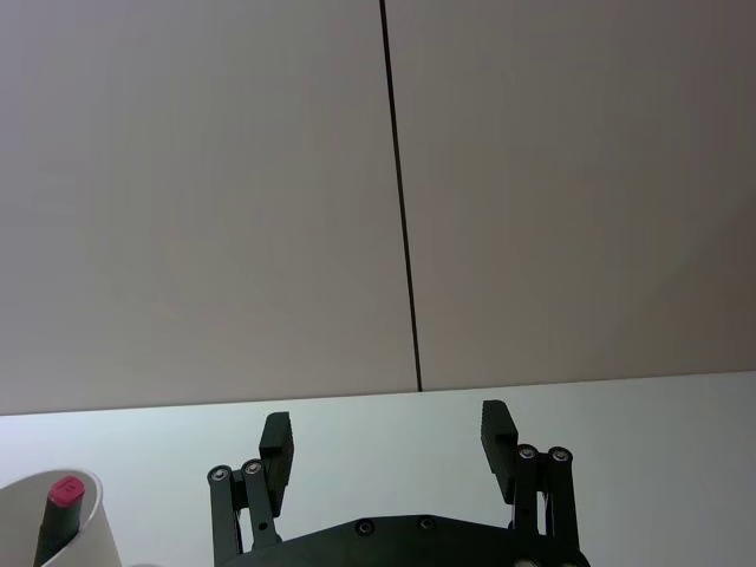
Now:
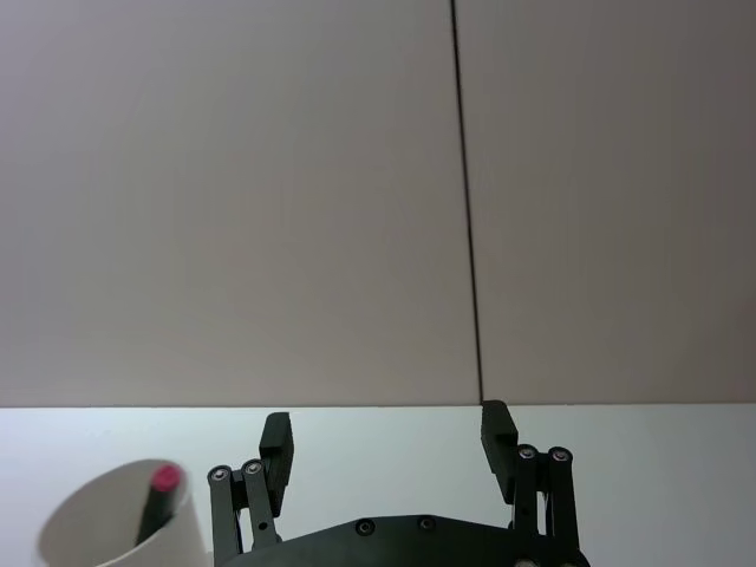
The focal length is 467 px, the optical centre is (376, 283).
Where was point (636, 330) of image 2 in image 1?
[566, 312]
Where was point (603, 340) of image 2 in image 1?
[536, 323]
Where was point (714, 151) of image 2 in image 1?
[636, 137]
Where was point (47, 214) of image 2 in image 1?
out of view
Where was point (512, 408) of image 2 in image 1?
[450, 392]
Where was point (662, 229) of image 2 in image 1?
[589, 213]
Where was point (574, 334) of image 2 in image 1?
[509, 318]
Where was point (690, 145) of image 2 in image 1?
[614, 130]
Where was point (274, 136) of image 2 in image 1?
[196, 114]
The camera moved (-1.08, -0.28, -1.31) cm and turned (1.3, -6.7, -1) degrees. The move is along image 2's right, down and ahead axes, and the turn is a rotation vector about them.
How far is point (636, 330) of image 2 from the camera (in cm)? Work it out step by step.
In image 1: (566, 312)
Lens distortion: small
Without the rotation = (566, 312) rotated by (-1.3, 6.7, 1) degrees = (633, 329)
Disparity in x = 633 - 636 = -3 px, too small to triangulate
Estimated depth ≈ 46.2 cm
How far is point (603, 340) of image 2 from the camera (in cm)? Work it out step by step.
In image 1: (536, 323)
Lens distortion: small
Without the rotation = (536, 323) rotated by (-1.3, 6.7, 1) degrees = (599, 339)
Disparity in x = 599 - 603 = -4 px, too small to triangulate
Estimated depth ≈ 47.5 cm
